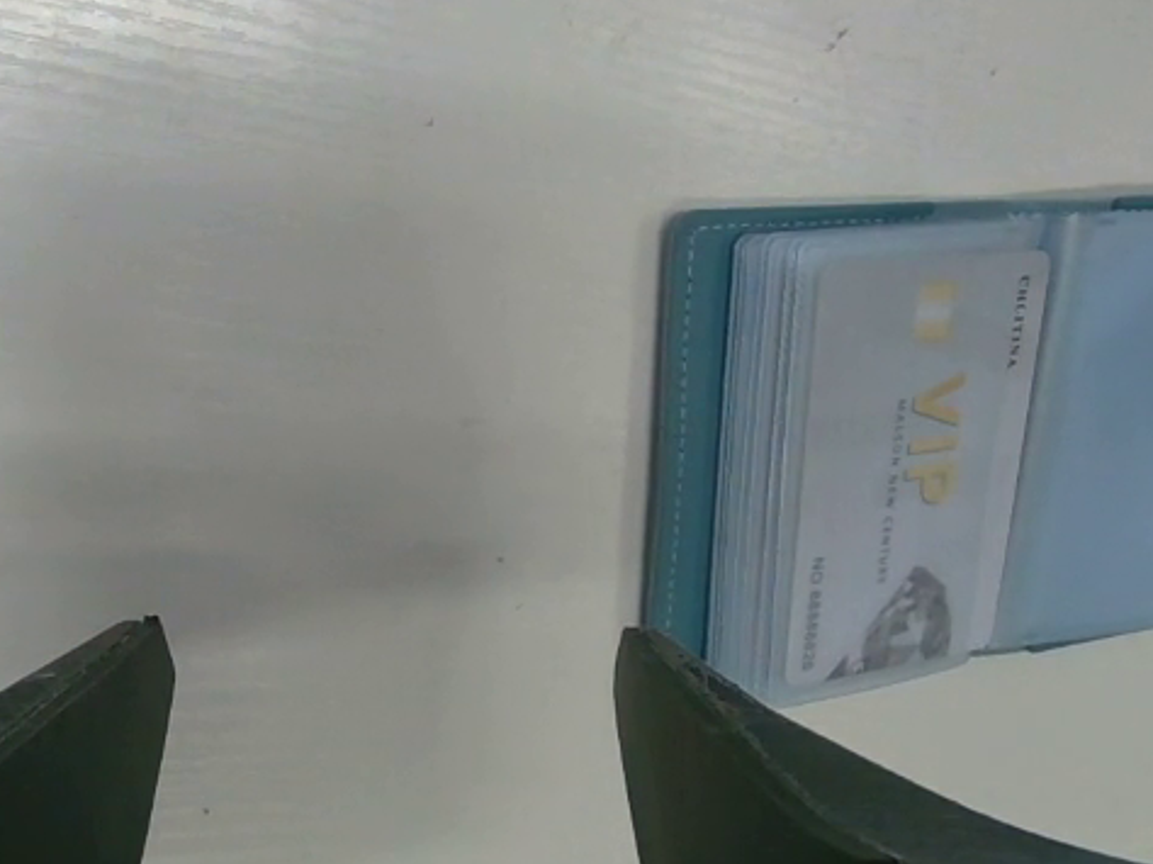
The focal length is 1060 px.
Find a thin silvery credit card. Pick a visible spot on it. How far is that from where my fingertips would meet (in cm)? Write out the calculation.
Where the fingertips would meet: at (394, 643), depth ≈ 14.9 cm
Thin silvery credit card: at (910, 410), depth ≈ 20.6 cm
Forward = object depth − fingertip depth = 20.6 − 14.9 = 5.7 cm
Right of the fingertips ≈ 9.9 cm
Down from the fingertips ≈ -3.9 cm
Distance = √(forward² + right² + down²) = √(5.7² + 9.9² + (-3.9)²) = 12.1 cm
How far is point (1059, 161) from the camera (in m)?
0.214
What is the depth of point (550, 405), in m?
0.199
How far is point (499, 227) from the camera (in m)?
0.185
